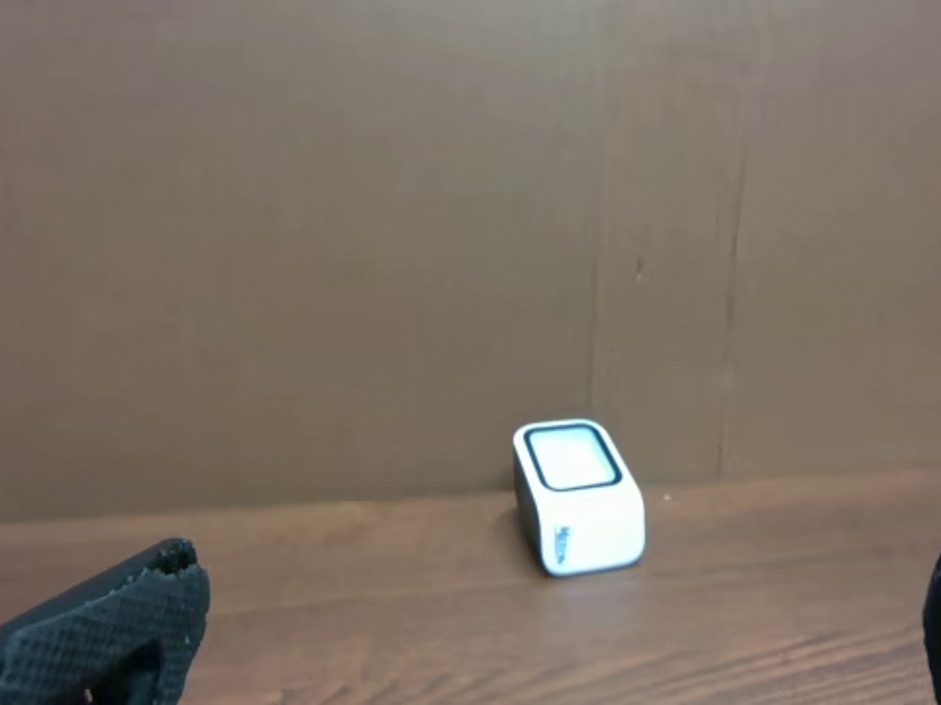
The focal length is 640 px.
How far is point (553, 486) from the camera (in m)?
0.524
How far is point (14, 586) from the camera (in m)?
0.497
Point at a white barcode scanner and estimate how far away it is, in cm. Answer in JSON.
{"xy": [581, 508], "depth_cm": 50.9}
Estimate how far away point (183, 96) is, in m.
0.549
